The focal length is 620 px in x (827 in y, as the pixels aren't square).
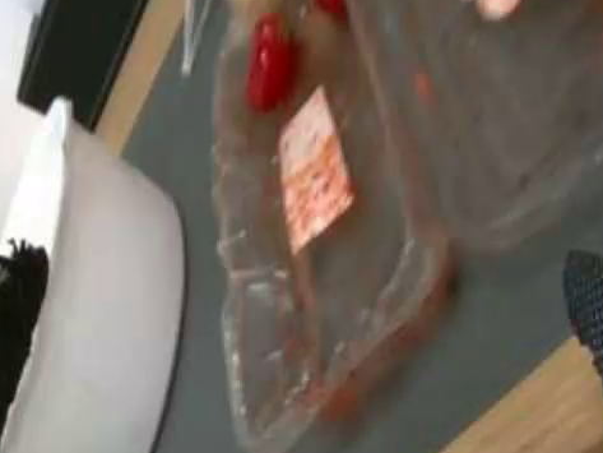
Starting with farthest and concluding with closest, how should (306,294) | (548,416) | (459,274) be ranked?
(306,294) → (459,274) → (548,416)

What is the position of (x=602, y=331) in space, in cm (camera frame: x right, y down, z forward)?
(5.3, 1.4, 11.3)

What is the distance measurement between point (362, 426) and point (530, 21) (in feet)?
0.384

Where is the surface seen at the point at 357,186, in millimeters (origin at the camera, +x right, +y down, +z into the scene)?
(22, -12, 253)

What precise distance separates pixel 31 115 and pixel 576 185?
0.819 m

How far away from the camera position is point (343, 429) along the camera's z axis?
233 mm

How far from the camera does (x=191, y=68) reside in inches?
18.65

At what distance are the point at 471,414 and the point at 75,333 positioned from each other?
20.6cm

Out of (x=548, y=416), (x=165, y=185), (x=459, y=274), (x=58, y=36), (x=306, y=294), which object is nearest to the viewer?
(x=548, y=416)

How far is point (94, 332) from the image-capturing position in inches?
12.45

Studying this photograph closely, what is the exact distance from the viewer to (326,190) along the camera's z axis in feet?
0.850

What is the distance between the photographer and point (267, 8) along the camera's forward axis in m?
0.353

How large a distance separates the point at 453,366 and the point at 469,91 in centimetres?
7.1

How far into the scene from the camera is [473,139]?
211mm

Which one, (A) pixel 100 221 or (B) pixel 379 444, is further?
(A) pixel 100 221

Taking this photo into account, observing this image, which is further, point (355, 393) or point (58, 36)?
point (58, 36)

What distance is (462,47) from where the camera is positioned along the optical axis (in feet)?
0.741

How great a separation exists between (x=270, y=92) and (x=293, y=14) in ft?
0.138

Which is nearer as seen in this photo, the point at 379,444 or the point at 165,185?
the point at 379,444

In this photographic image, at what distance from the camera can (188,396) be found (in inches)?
13.66

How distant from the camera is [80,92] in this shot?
70.3 cm

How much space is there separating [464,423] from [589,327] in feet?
0.260

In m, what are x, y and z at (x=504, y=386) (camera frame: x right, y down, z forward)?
(0.058, 0.035, 0.181)
